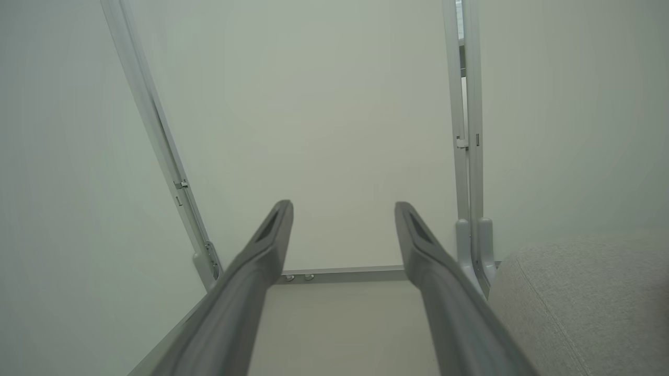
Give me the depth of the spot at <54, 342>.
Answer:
526 millimetres
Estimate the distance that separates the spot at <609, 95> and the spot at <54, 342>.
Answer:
1452 millimetres
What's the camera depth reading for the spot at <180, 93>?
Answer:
878 millimetres
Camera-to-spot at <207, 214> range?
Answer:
1009 millimetres
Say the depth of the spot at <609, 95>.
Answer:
618 millimetres
